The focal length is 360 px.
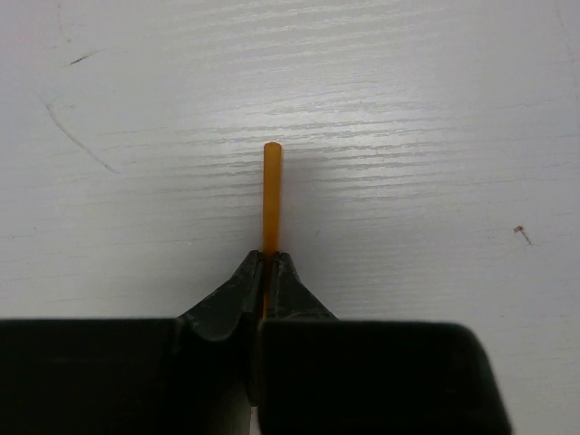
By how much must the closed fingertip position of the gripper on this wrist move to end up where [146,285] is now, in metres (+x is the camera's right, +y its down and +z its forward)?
(-0.054, 0.011, 0.005)

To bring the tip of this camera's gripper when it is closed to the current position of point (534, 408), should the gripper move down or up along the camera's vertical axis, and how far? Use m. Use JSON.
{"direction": "down", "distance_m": 0.066}

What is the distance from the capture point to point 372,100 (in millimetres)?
142

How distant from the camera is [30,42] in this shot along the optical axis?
0.144m

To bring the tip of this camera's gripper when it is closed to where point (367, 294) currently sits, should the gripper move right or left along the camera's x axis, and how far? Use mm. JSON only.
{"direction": "right", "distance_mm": 41}

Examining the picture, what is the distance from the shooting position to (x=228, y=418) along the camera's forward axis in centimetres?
7.2

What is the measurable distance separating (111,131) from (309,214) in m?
0.089

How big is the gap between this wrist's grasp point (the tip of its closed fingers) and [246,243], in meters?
0.012

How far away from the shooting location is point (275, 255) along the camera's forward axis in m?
0.139

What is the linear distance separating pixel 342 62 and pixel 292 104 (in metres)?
0.026

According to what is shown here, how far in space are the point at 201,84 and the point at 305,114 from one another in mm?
44

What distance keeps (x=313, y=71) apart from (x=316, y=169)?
0.039 m

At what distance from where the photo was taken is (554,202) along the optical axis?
14.4 cm

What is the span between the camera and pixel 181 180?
0.148m

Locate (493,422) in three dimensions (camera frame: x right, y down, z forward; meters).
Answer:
(0.017, 0.017, 0.029)

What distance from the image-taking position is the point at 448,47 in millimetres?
138

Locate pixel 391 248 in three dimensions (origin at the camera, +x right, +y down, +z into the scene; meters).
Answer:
(0.045, 0.012, 0.149)

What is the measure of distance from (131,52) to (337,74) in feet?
0.274

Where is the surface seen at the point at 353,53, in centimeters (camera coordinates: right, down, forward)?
(2.8, -6.6, 14.0)

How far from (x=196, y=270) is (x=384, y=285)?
0.265ft

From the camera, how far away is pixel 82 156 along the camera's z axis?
0.148 m

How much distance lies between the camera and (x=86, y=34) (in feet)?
0.467
